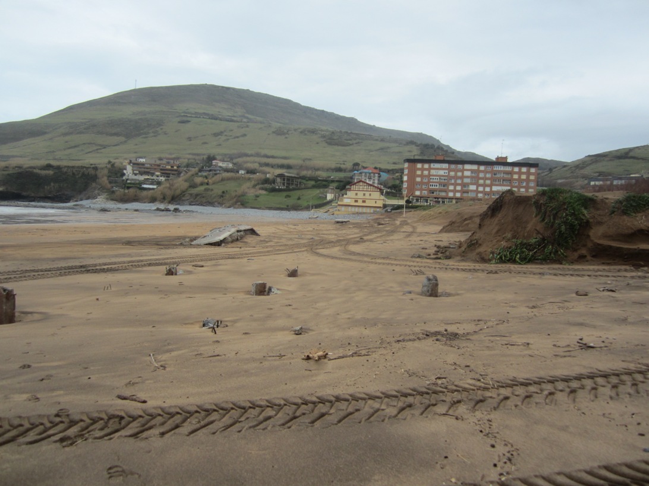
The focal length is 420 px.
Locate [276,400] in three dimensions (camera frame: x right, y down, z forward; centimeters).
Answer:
(-34, 113, 301)

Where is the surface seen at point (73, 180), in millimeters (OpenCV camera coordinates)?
(-44906, -11293, 75875)

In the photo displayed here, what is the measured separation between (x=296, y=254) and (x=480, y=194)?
193 feet

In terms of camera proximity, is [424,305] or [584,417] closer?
[584,417]

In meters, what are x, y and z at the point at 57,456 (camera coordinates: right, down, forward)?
(-1.49, 1.19, 2.36)

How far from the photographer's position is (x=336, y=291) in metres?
7.78

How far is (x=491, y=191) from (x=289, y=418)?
69.6 m

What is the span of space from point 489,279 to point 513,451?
23.0 feet

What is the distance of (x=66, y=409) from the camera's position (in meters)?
2.81

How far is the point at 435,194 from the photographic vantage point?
6738 cm

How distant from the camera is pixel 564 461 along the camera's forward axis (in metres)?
2.37

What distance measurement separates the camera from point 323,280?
9102 millimetres

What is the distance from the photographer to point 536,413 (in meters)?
2.88

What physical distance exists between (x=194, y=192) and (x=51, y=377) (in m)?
73.5

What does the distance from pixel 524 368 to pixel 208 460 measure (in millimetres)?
2635

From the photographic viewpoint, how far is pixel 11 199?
6738cm

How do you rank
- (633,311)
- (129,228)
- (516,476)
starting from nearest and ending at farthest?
(516,476)
(633,311)
(129,228)

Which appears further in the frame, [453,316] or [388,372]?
[453,316]

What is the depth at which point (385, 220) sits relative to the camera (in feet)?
122

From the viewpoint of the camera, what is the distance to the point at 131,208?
56.8 m

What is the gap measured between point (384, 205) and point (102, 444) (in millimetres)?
54816

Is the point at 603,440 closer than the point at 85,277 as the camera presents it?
Yes

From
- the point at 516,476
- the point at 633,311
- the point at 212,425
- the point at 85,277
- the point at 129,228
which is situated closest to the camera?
the point at 516,476
